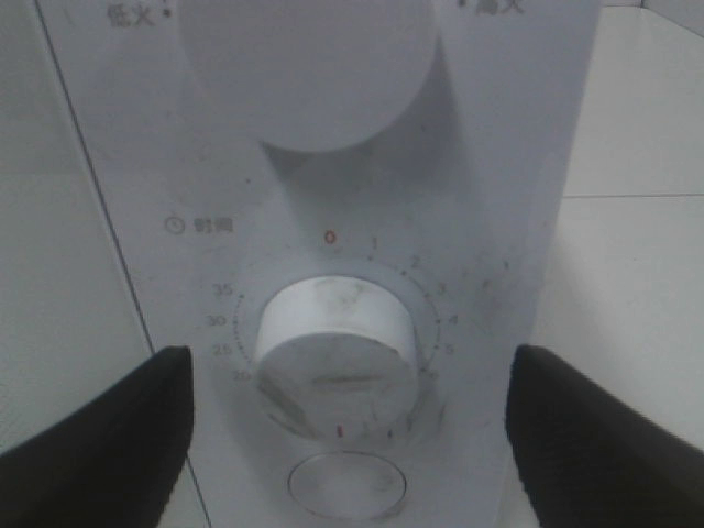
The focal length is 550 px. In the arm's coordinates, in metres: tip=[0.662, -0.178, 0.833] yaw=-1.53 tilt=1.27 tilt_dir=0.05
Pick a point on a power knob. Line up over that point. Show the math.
Power knob: at (308, 65)
Going straight down, the gripper lands at: (352, 384)
Offset right in the picture ≈ -0.006 m
Offset up in the picture ≈ 0.006 m
Picture right, in the arm's axes = (cos(yaw), sin(yaw)) = (cos(-1.53), sin(-1.53)) = (0.041, -0.999)
Picture up, in the arm's axes = (-sin(yaw), cos(yaw)) = (0.999, 0.041)
Move = offset right * picture right + offset up * picture up = -0.006 * (0.041, -0.999) + 0.006 * (0.999, 0.041) = (0.006, 0.006) m
Goal = tip + move = (0.662, -0.178) + (0.006, 0.006) = (0.668, -0.172) m
Length of the move = sqrt(0.006^2 + 0.006^2) = 0.008 m
Lined up before moving (within 0.02 m)? 0.008 < 0.02, so yes
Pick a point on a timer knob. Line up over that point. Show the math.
Timer knob: at (337, 334)
Going straight down, the gripper lands at: (352, 384)
Offset right in the picture ≈ -0.003 m
Offset up in the picture ≈ 0.002 m
Picture right, in the arm's axes = (cos(yaw), sin(yaw)) = (cos(-1.53), sin(-1.53)) = (0.041, -0.999)
Picture up, in the arm's axes = (-sin(yaw), cos(yaw)) = (0.999, 0.041)
Move = offset right * picture right + offset up * picture up = -0.003 * (0.041, -0.999) + 0.002 * (0.999, 0.041) = (0.002, 0.003) m
Goal = tip + move = (0.662, -0.178) + (0.002, 0.003) = (0.664, -0.175) m
Length of the move = sqrt(0.002^2 + 0.003^2) = 0.004 m
Lined up before moving (within 0.02 m)? 0.004 < 0.02, so yes
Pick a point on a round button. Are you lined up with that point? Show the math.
Round button: at (345, 483)
Going straight down, the gripper lands at: (352, 384)
Offset right in the picture ≈ -0.002 m
Offset up in the picture ≈ 0.012 m (as if seen from straight overhead; perspective puts the point's pixel below the landing spot)
Picture right, in the arm's axes = (cos(yaw), sin(yaw)) = (cos(-1.53), sin(-1.53)) = (0.041, -0.999)
Picture up, in the arm's axes = (-sin(yaw), cos(yaw)) = (0.999, 0.041)
Move = offset right * picture right + offset up * picture up = -0.002 * (0.041, -0.999) + 0.012 * (0.999, 0.041) = (0.012, 0.002) m
Goal = tip + move = (0.662, -0.178) + (0.012, 0.002) = (0.674, -0.176) m
Length of the move = sqrt(0.012^2 + 0.002^2) = 0.012 m
Lined up (within 0.02 m)? 0.012 < 0.02, so yes
